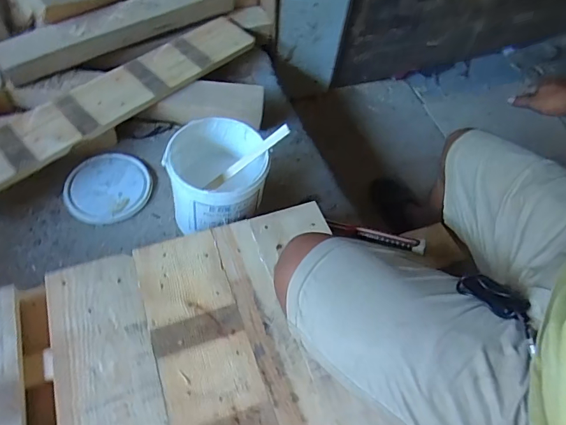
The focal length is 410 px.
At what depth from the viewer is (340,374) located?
1.624 feet

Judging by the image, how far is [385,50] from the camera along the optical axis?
1.584m

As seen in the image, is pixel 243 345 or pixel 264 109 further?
pixel 264 109

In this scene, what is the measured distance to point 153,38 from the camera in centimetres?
104.3

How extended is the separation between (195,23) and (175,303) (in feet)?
2.752

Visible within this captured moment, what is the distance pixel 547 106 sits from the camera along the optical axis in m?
0.704

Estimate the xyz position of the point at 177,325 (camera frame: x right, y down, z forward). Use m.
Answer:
(-0.156, 0.165, 0.606)

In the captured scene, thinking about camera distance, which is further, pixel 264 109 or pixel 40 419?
pixel 264 109

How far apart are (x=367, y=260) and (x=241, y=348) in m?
0.227

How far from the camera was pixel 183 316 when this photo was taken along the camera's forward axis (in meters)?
0.618

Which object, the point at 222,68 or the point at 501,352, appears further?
the point at 222,68

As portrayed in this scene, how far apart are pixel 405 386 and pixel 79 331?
437 mm

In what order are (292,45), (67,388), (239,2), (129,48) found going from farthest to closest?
(292,45), (239,2), (129,48), (67,388)

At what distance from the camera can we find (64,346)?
0.562 m

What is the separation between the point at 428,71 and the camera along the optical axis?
171.7cm

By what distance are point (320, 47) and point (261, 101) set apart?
48.4cm

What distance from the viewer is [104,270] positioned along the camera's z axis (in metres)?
0.636

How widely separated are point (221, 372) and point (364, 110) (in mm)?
1225

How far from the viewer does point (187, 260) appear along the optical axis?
0.667 metres

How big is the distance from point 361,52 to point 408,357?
1.308 meters

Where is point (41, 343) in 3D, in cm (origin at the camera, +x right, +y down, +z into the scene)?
(-35.3, 19.1, 58.7)

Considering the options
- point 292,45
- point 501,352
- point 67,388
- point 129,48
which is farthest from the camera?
point 292,45

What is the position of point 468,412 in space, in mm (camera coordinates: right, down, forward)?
(181, 195, 431)
